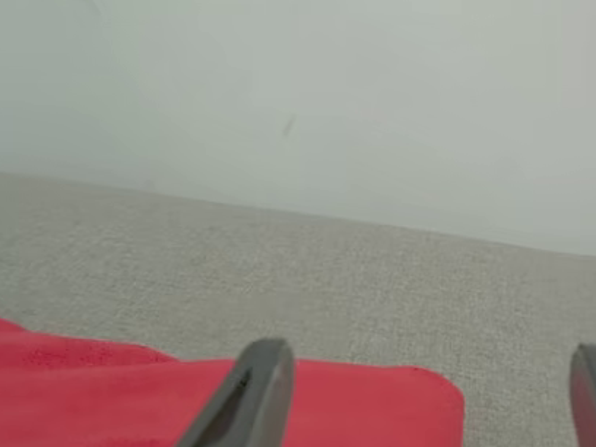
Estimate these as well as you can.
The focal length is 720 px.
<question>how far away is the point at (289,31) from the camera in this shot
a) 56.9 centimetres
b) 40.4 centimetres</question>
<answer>a)</answer>
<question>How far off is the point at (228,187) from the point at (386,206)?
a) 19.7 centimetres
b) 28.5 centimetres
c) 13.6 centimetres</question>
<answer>c)</answer>
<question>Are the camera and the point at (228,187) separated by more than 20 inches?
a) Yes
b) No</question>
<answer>a)</answer>
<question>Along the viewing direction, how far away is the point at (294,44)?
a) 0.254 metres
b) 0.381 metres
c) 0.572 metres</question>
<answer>c)</answer>
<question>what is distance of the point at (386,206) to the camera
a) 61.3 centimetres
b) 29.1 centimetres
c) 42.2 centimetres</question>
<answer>a)</answer>
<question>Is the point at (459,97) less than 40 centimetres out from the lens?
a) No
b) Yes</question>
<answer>a)</answer>
